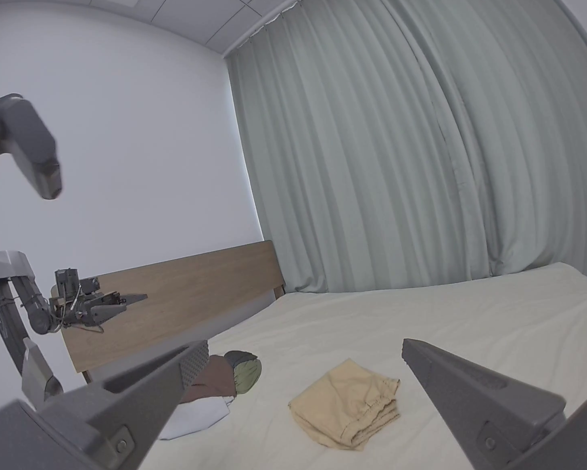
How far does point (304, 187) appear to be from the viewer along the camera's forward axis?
5.057 feet

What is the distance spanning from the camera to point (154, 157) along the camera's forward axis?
1.169 meters

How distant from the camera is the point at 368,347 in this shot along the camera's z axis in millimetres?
701

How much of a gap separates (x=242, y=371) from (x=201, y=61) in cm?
245.7

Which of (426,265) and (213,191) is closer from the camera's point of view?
(426,265)

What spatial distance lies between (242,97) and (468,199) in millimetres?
1970

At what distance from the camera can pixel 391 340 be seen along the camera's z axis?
0.694 metres

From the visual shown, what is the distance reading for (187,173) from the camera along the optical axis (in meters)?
1.349

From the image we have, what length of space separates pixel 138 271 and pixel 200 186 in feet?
2.396

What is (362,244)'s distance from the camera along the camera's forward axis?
4.488 feet

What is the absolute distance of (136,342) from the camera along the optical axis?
80.9 centimetres

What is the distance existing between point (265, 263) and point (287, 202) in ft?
1.665

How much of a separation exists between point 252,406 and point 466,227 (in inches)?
51.38

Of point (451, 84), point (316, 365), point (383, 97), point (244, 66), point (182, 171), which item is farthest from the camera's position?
point (244, 66)

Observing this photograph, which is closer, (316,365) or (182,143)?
(316,365)

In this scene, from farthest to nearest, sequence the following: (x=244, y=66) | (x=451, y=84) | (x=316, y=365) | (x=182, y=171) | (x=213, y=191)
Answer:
1. (x=244, y=66)
2. (x=213, y=191)
3. (x=182, y=171)
4. (x=451, y=84)
5. (x=316, y=365)

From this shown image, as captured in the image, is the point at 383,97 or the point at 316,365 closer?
the point at 316,365

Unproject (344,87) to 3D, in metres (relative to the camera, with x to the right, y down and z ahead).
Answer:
(0.341, -1.011, 1.234)

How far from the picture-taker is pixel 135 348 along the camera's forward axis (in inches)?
31.14

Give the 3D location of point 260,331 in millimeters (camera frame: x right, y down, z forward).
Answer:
(-183, 521, 1072)

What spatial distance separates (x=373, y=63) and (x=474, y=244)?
1.313 meters

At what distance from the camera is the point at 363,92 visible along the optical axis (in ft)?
3.848

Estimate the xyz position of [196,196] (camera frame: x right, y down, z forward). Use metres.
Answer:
(-0.677, -0.264, 1.377)
